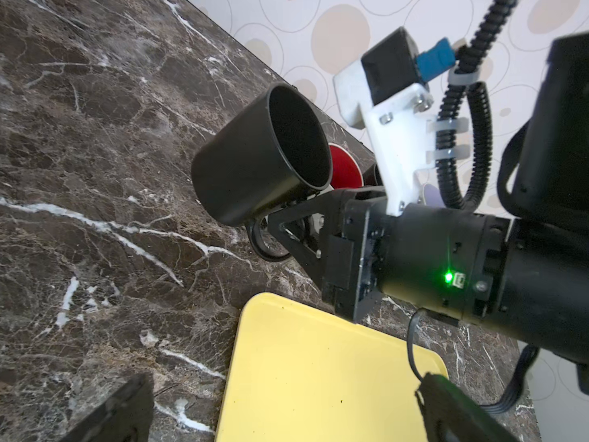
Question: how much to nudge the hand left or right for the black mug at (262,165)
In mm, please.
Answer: left by 15

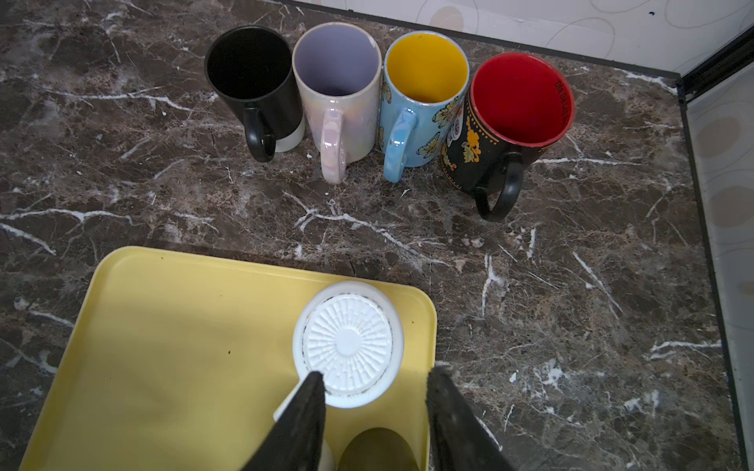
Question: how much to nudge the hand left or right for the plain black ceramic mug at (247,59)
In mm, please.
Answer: left by 141

